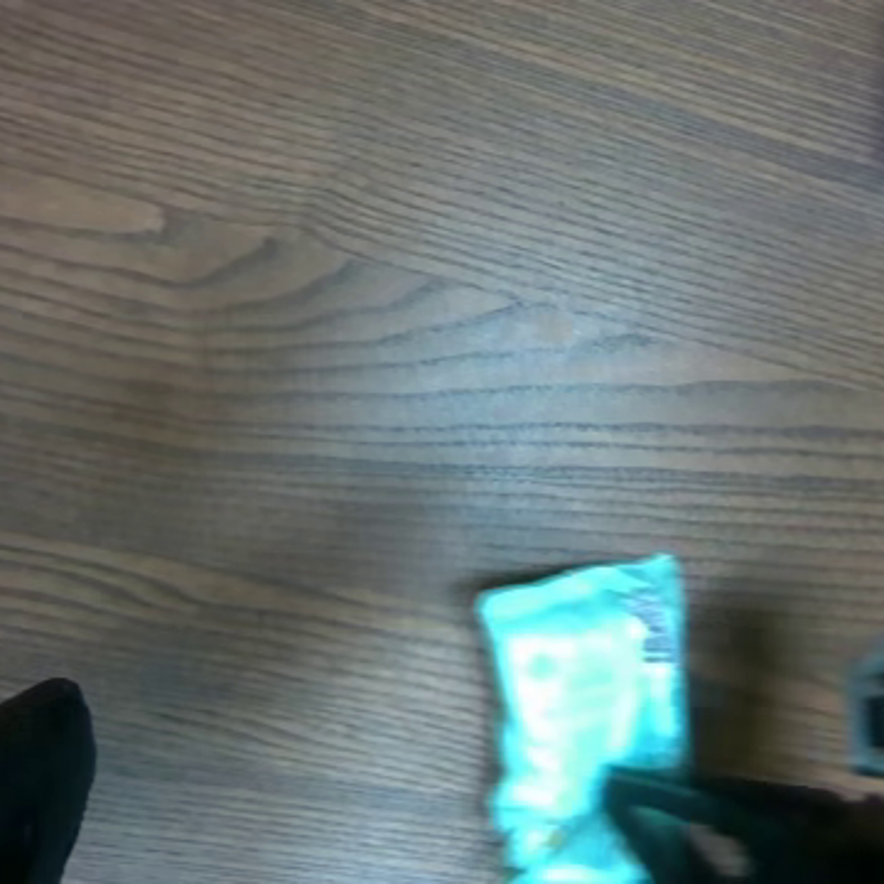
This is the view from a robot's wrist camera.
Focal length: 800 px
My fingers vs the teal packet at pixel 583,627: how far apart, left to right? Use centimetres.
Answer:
3.2 to the right
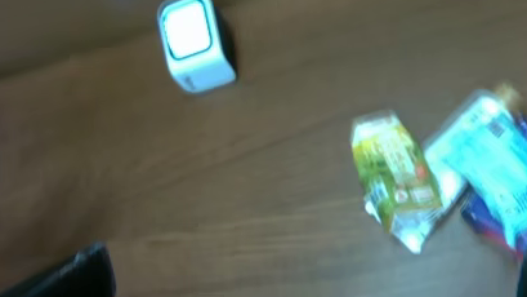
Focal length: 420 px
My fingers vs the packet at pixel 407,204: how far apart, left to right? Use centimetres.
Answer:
9.4 to the right
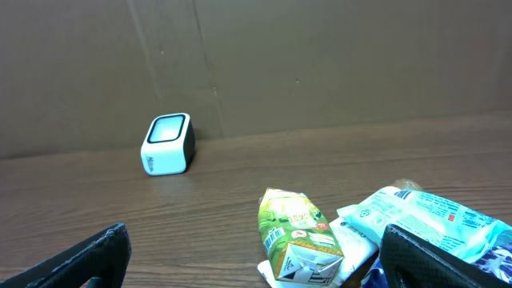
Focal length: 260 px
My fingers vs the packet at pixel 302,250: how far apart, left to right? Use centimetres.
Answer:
4.3 to the right
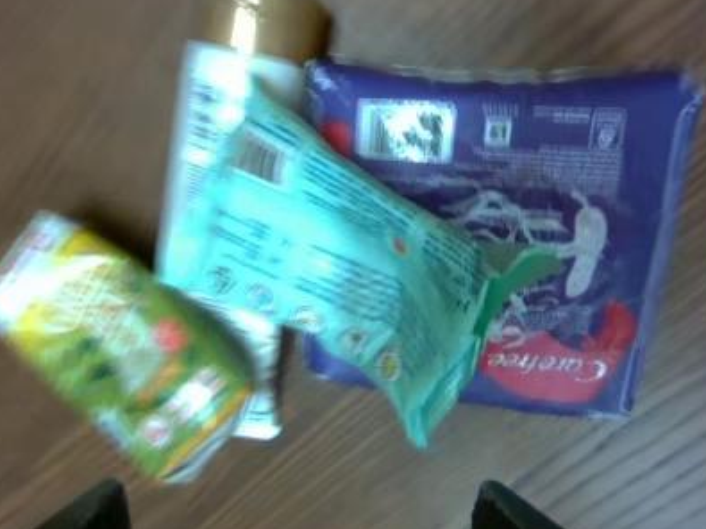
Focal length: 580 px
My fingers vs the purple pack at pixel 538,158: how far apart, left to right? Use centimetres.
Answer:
7.9 to the right
